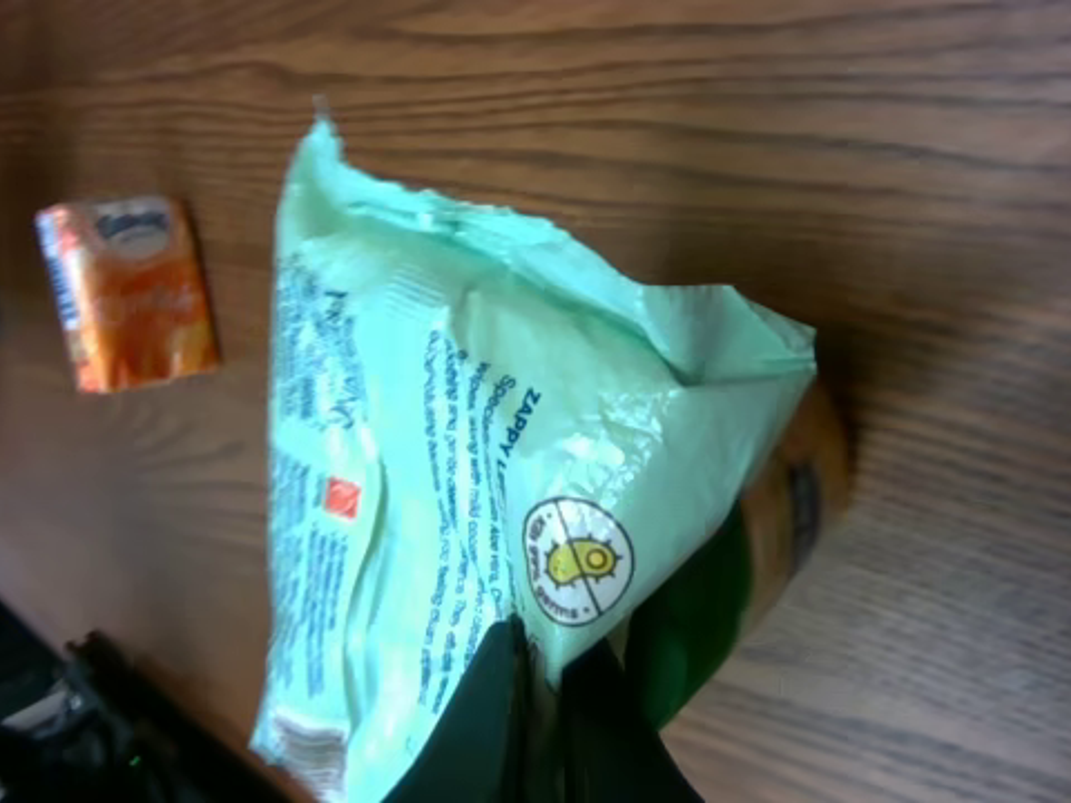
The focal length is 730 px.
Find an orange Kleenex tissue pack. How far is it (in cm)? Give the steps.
Pixel: (119, 244)
Edge pixels: (107, 202), (149, 382)
Size in the image = sqrt((149 - 107)**2 + (382 - 202)**2) = 185 px
Real size ~ 7.4 cm
Distance from the camera = focal length * real size / size in the image = 730 * 7.4 / 185 = 29.2 cm
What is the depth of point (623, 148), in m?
0.181
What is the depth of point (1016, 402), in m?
0.142
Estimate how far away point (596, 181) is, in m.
0.188
